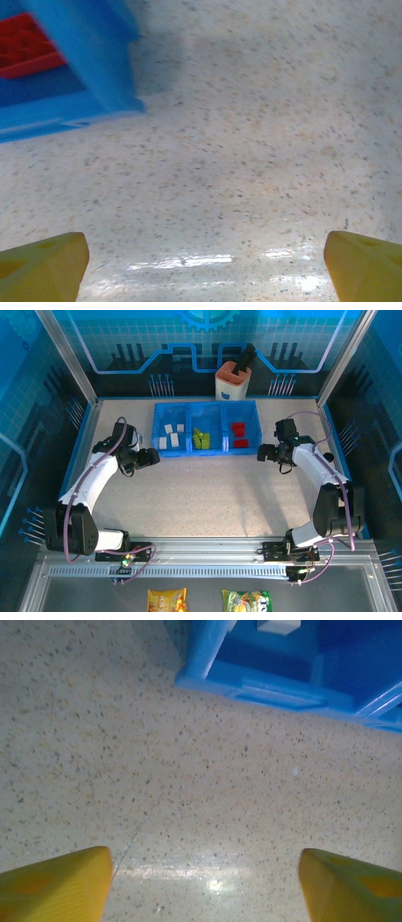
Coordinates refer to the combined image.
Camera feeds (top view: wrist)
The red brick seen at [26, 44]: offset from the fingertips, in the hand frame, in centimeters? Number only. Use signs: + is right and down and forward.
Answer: (-12.2, -6.5, +11.3)
